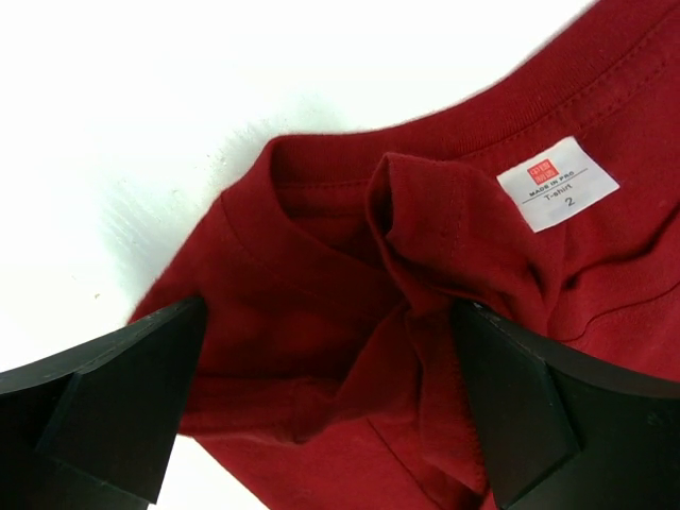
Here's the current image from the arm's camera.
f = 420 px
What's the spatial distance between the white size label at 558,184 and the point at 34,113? 16 cm
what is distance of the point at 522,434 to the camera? 9 cm
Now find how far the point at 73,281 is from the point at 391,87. 13 cm
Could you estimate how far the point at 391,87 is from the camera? 12 cm
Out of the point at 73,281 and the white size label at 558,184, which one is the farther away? the point at 73,281
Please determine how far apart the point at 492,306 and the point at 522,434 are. 4 cm
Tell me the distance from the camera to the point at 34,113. 12 cm
